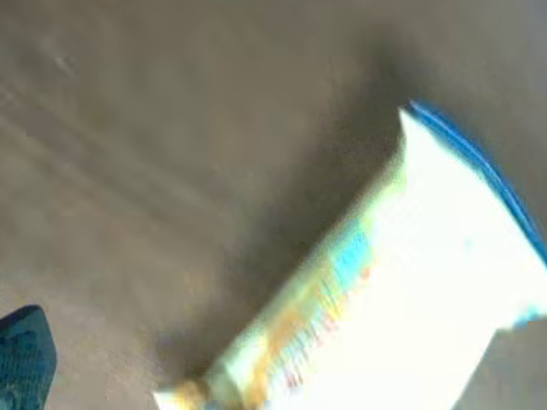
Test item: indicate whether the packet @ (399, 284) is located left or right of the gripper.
right
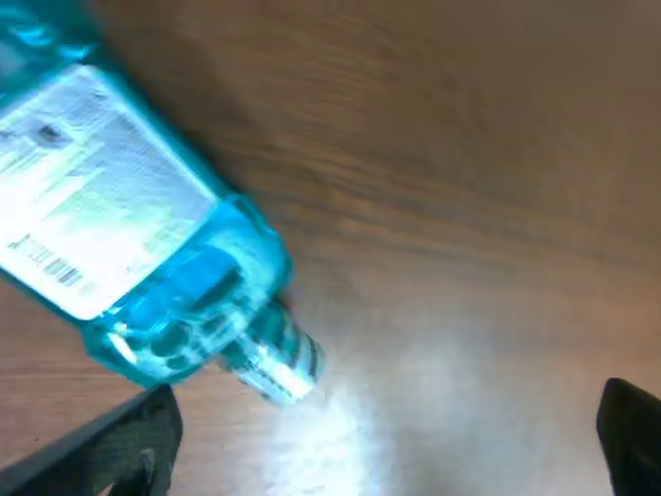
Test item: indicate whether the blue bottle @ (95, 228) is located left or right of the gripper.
left
